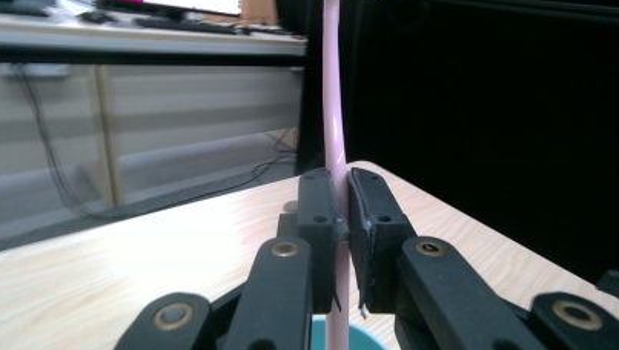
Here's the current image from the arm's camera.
Work out how far the surface at 380,231 is from the camera's viewpoint. (Unit: mm) Use a full sentence. In this image, the depth of the surface at 380,231 is roughly 76 millimeters.
Is the camera closer to the surface at 57,72 than to the surface at 102,283? True or false? false
Depth estimate for the surface at 57,169, please. (Unit: mm) Use a full sentence. Relative to the camera, the surface at 57,169 sits at a depth of 1190 millimeters.
Tell me the distance from the viewpoint to the surface at 421,163. (Unit: mm) Use a full sentence. The distance from the camera to the surface at 421,163 is 1334 millimeters.
The surface at 585,267 and the surface at 195,36: which one is nearer to the camera? Use a full sentence. Of the surface at 585,267 and the surface at 195,36, the one in front from the camera's view is the surface at 585,267.
